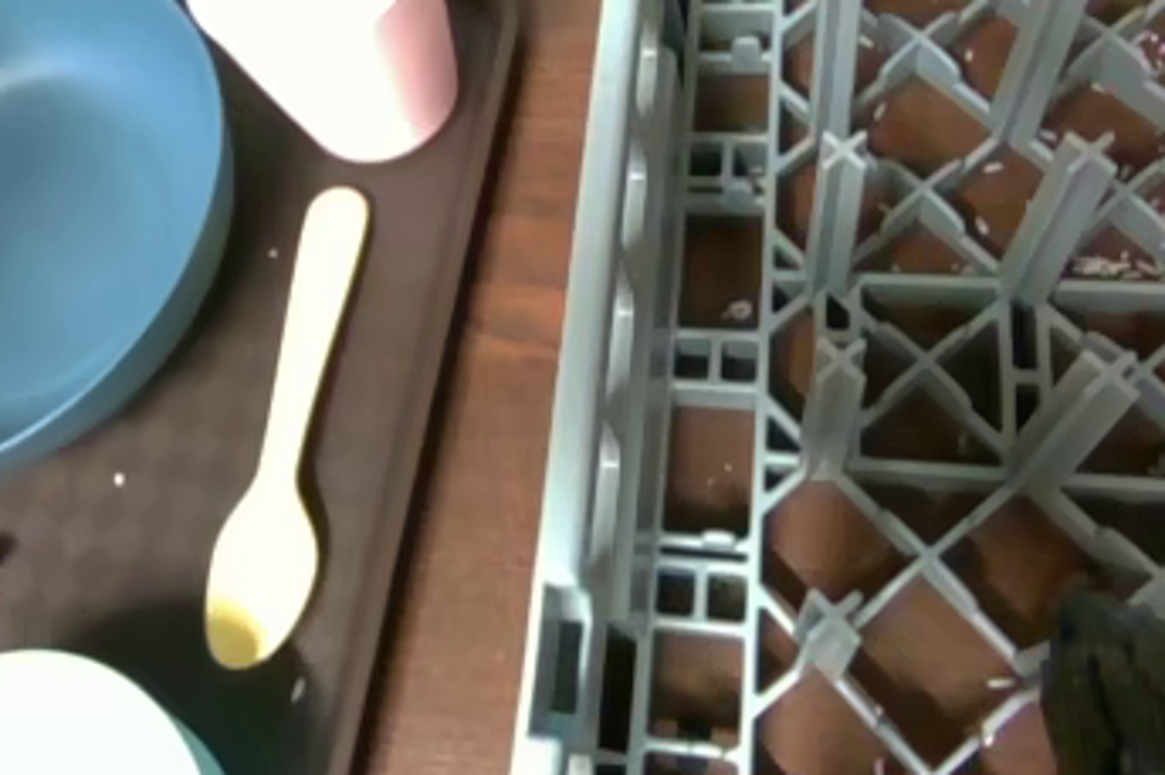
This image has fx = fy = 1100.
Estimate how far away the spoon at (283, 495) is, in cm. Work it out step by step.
Physical size ~ 15.7 cm
Edges: (236, 669), (364, 199)
Size in pixels = sqrt((364 - 236)**2 + (669 - 199)**2) = 487 px
Depth = focal length * physical size / size in pixels = 1100 * 15.7 / 487 = 35.5 cm
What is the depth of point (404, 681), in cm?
31.6
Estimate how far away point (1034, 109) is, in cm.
31.5
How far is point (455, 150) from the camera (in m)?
0.385
